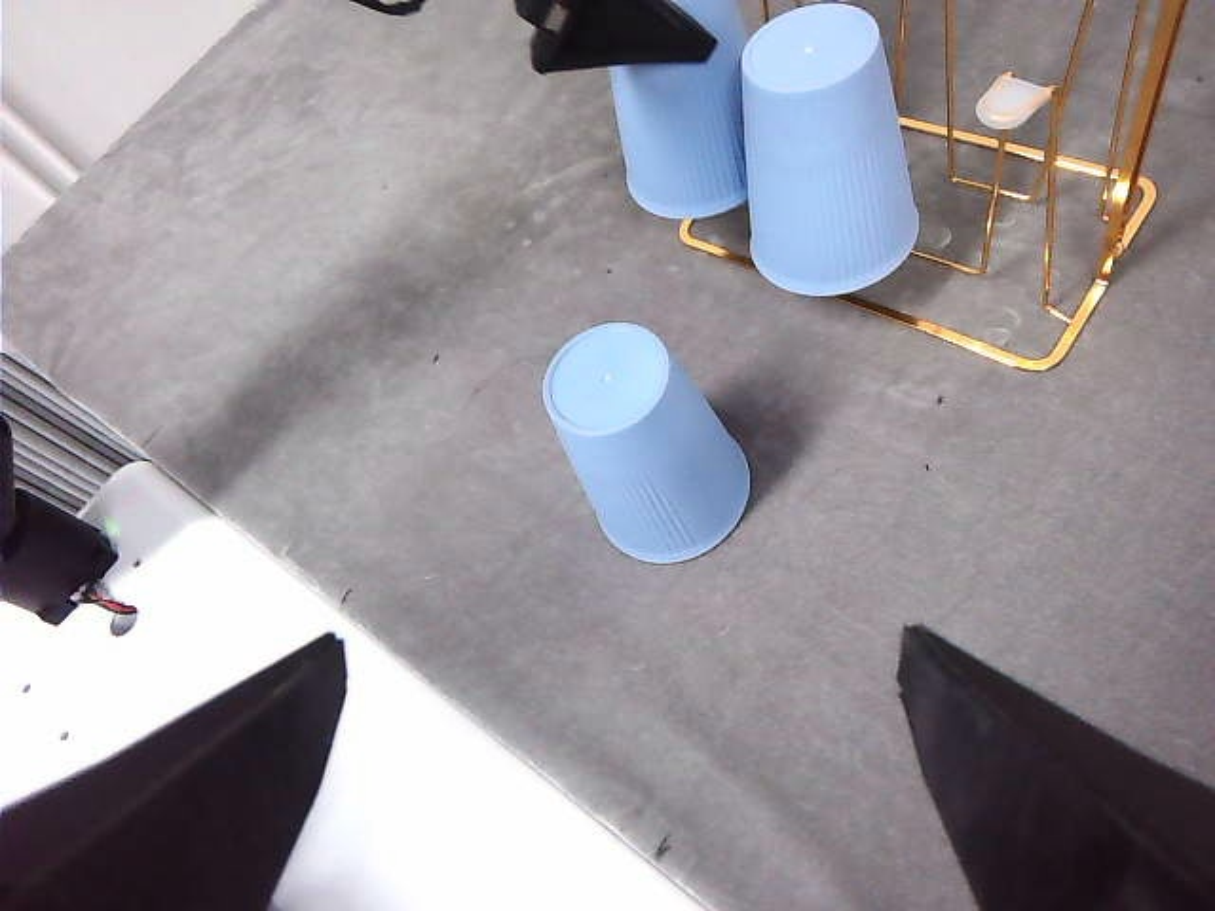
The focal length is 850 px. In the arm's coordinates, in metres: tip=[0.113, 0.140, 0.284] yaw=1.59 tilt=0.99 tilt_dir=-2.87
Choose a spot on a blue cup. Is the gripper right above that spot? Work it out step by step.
Blue cup: at (665, 475)
Where the gripper would land: (866, 879)
Gap right in the image ≈ -0.053 m
Gap up in the image ≈ 0.150 m
Image right, in the arm's axes = (cos(yaw), sin(yaw)) = (cos(1.59), sin(1.59)) = (-0.019, 1.000)
Image up, in the arm's axes = (-sin(yaw), cos(yaw)) = (-1.000, -0.019)
Move = gap right · image right + gap up · image up = -0.053 · (-0.019, 1.000) + 0.150 · (-1.000, -0.019) = (-0.149, -0.056) m
Target = tip + move = (0.113, 0.140) + (-0.149, -0.056) = (-0.036, 0.084) m
Distance to move = √((-0.149)² + (-0.056)²) = 0.159 m
Lined up (within 0.02 m)? 0.159 ≥ 0.02, so no
